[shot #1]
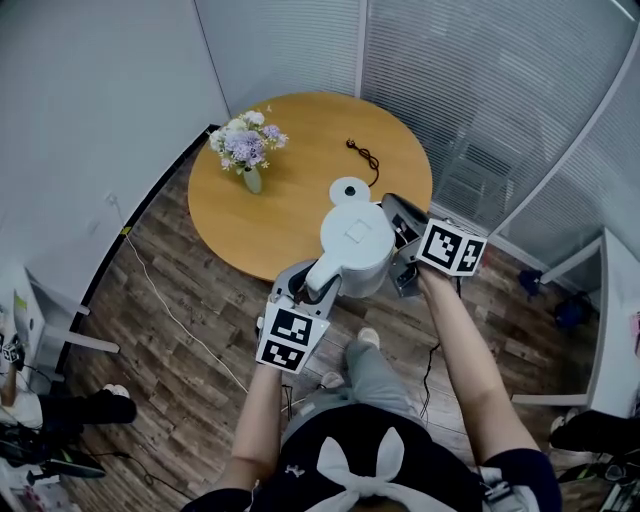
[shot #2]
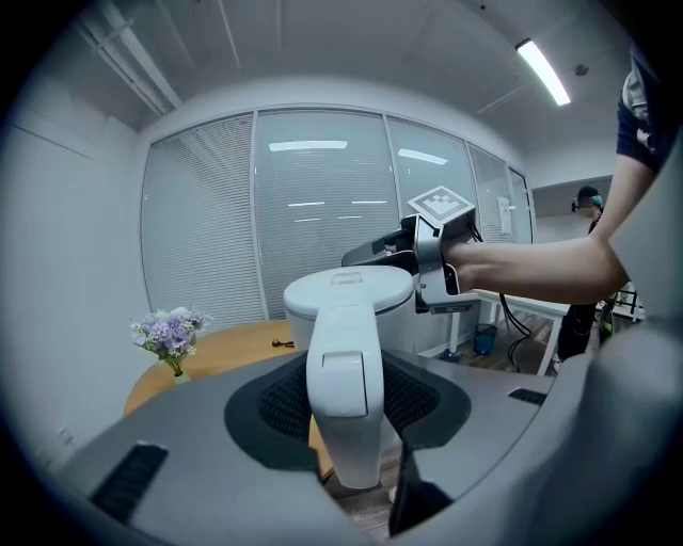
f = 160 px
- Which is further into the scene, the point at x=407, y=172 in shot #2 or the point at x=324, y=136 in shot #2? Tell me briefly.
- Farther: the point at x=407, y=172 in shot #2
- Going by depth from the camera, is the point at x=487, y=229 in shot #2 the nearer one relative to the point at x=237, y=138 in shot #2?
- No
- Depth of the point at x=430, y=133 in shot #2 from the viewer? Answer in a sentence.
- It's about 1185 millimeters away.
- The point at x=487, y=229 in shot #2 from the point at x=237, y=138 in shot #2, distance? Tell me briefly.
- Roughly 2547 millimeters in a straight line.
